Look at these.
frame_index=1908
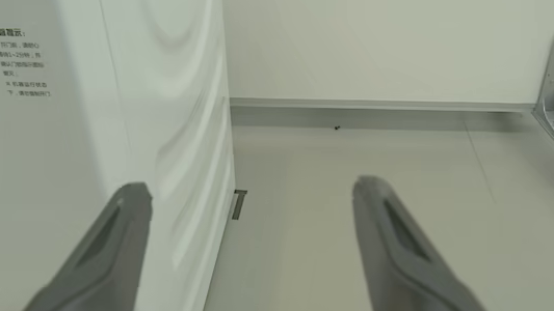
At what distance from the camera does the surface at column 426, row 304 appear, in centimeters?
8.4
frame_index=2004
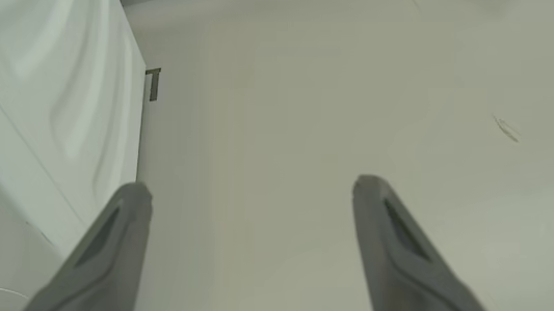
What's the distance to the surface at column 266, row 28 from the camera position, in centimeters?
85.1
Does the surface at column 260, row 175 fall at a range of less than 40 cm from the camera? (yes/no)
no
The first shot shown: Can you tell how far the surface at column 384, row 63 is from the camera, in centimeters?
98.1
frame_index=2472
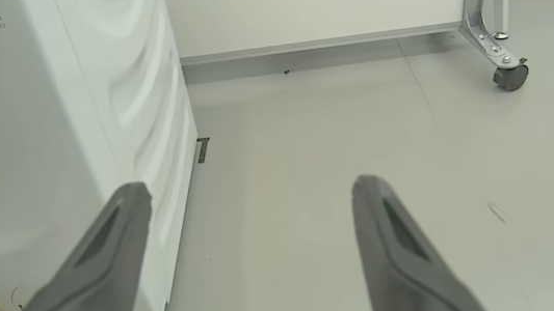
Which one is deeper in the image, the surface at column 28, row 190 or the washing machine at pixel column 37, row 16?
surface at column 28, row 190
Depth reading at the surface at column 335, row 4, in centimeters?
105.1
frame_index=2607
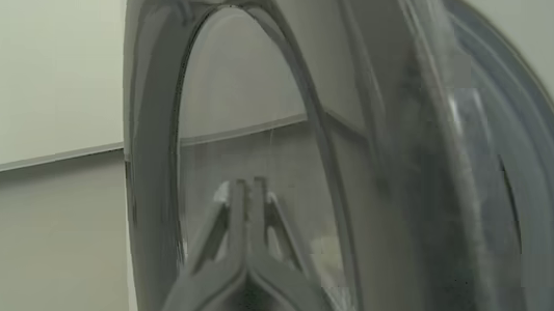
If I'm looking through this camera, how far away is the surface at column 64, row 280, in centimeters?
98.3
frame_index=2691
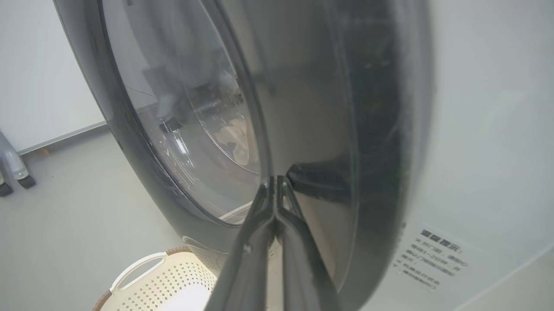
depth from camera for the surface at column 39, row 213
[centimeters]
62.3
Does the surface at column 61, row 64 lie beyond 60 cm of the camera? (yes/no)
yes
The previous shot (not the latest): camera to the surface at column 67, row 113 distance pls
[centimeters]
131.3
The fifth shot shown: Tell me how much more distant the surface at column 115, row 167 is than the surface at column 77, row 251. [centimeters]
27.1
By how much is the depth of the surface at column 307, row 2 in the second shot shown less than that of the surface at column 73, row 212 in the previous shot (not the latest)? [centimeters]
32.4
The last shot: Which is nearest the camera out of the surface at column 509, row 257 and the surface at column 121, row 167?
surface at column 509, row 257
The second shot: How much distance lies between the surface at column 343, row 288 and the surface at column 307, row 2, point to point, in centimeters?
53.5
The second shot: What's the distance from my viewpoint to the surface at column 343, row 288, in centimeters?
52.1
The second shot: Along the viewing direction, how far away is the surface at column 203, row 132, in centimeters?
70.2
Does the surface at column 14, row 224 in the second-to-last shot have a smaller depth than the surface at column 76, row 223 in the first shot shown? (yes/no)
no
